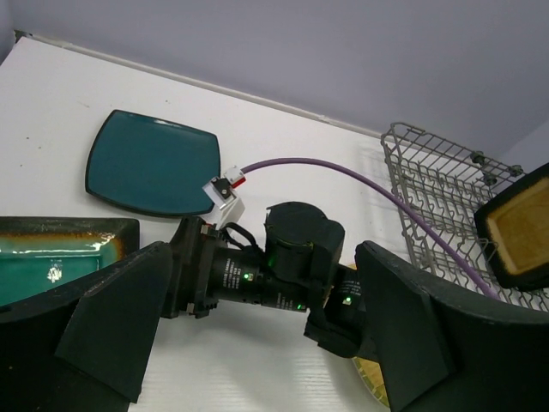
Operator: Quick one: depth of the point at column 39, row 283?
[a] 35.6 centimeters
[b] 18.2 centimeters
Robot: [a]
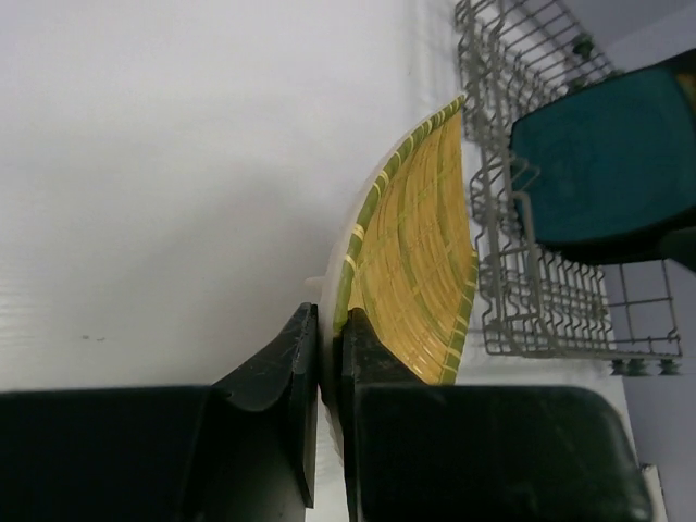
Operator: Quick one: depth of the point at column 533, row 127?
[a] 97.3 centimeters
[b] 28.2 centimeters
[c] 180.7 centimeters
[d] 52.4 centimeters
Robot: [d]
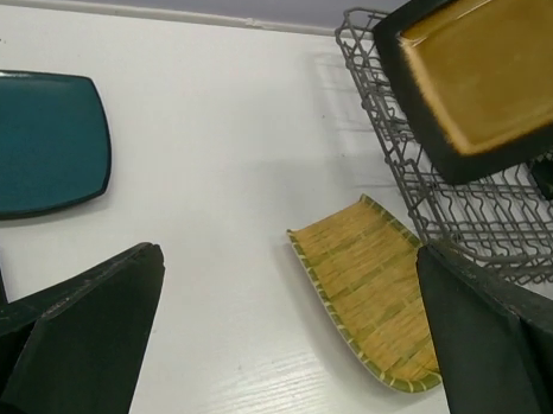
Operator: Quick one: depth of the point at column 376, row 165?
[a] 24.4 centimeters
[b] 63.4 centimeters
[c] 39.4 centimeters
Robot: [b]
